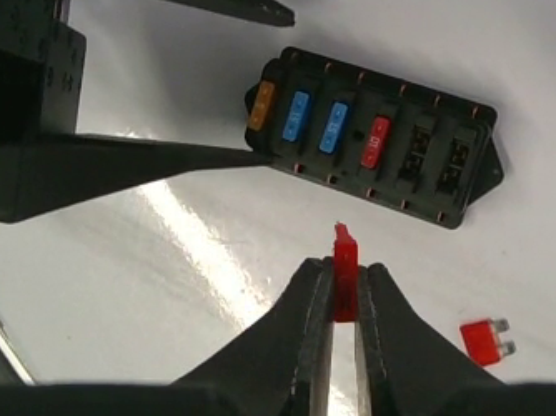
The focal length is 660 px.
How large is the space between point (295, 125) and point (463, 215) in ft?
0.260

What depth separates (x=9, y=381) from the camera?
0.353 meters

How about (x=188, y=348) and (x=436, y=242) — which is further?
(x=188, y=348)

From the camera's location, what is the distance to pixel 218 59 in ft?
0.983

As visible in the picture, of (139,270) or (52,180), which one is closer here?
(52,180)

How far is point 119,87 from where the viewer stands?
31.8 cm

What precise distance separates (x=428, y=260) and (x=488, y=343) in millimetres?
42

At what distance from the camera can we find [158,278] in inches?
12.58

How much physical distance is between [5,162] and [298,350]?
138mm

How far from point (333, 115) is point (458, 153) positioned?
1.95 inches

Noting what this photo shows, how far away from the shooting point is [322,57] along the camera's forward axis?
0.887ft

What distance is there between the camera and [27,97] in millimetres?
198

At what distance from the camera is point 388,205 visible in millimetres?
263

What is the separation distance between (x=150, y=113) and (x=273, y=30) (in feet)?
0.233

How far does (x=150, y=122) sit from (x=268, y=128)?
0.079 meters

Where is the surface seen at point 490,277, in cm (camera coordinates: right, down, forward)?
(8.9, 2.9, 26.6)

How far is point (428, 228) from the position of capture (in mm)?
273

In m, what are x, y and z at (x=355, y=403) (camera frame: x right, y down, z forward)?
(0.035, 0.087, 0.291)

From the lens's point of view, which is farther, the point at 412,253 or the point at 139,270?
the point at 139,270

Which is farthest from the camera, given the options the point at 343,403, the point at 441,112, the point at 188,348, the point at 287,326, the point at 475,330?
the point at 188,348

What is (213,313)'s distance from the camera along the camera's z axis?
0.312 metres

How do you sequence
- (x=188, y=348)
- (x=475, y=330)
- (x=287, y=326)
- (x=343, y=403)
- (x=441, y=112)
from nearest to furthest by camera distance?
1. (x=287, y=326)
2. (x=441, y=112)
3. (x=475, y=330)
4. (x=343, y=403)
5. (x=188, y=348)

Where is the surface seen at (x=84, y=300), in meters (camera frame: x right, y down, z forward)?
(-0.094, 0.045, 0.334)
